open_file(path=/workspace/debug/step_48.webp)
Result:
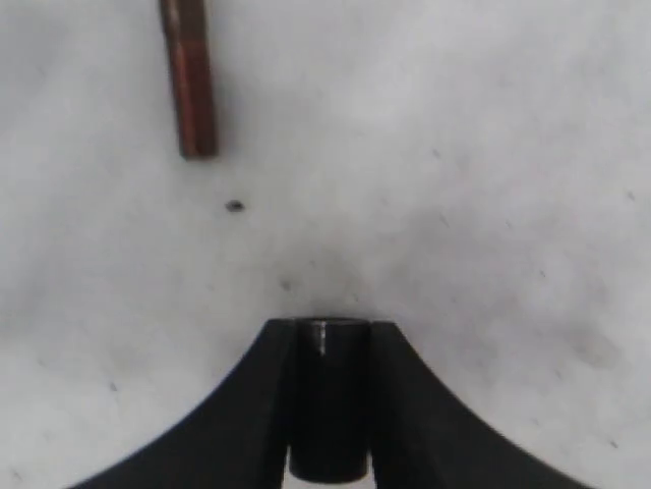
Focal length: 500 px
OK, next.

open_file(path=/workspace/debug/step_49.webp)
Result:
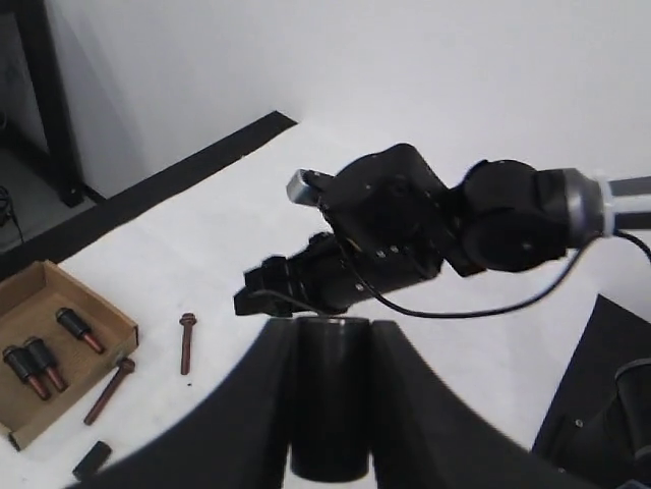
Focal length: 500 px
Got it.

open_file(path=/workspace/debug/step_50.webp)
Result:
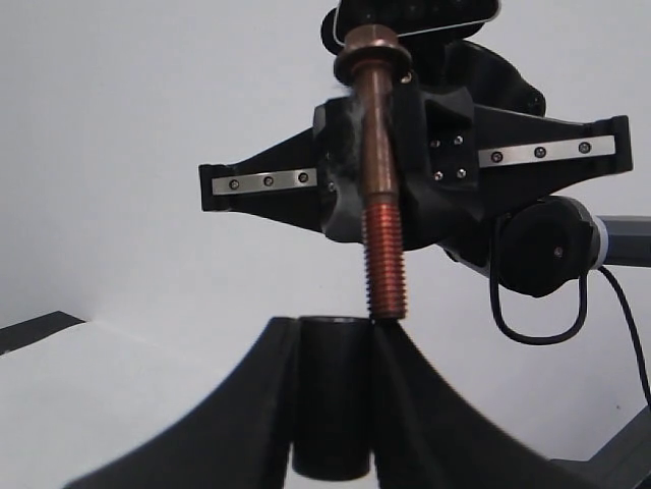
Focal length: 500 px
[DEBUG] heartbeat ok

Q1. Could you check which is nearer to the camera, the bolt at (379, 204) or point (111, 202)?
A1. the bolt at (379, 204)

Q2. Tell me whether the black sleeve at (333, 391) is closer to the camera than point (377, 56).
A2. yep

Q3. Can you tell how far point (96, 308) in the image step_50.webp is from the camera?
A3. 82.1cm

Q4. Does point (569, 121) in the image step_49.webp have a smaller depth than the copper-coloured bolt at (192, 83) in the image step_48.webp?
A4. nope

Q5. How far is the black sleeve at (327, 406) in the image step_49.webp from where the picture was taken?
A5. 10.4cm

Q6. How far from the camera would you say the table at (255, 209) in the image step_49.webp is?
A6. 81.7cm

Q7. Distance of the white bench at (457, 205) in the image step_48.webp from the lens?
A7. 13.6cm

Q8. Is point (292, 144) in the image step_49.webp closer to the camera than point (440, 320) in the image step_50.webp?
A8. nope

